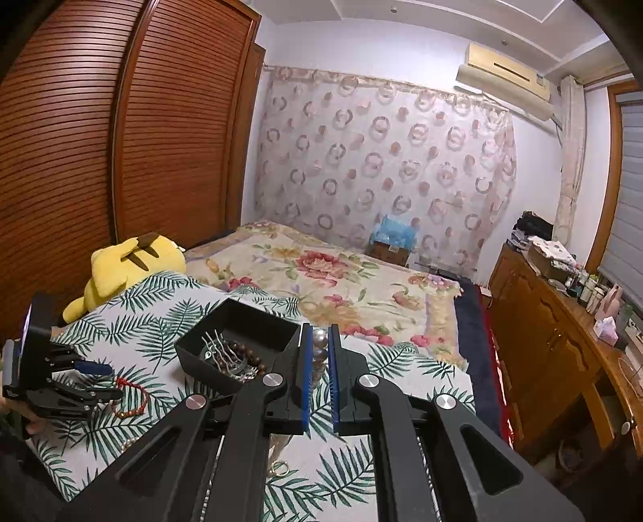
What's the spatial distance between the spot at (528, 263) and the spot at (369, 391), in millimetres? 1907
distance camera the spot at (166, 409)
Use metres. 0.231
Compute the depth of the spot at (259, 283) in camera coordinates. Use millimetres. 1021
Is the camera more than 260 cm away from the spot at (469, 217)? no
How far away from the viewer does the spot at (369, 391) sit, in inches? 2.9
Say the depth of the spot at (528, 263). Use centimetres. 129.7
